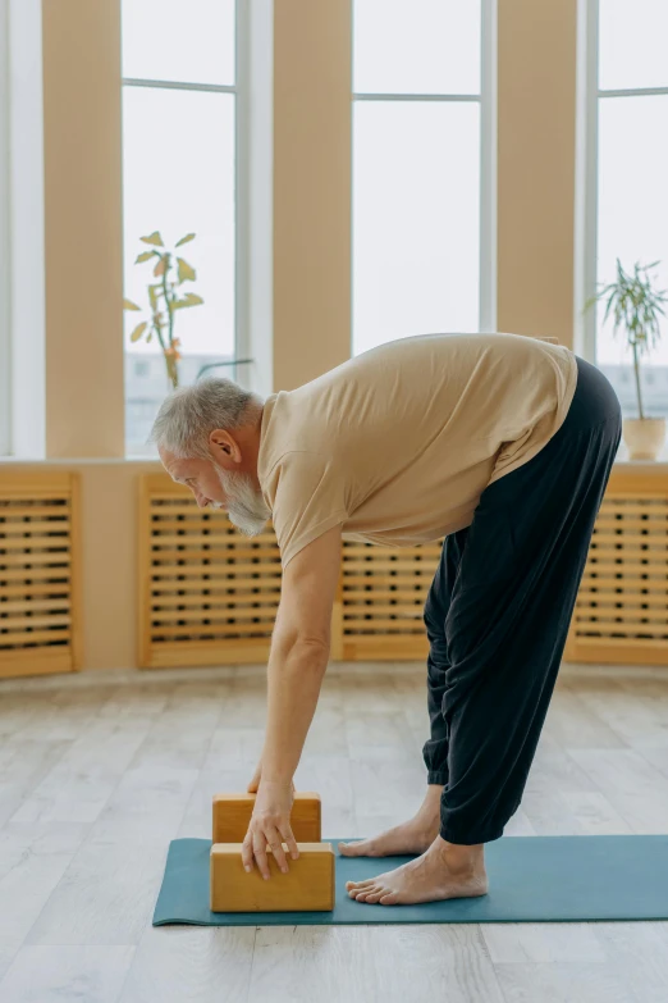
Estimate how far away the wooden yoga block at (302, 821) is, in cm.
216.0
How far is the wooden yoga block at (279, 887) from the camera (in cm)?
198.7
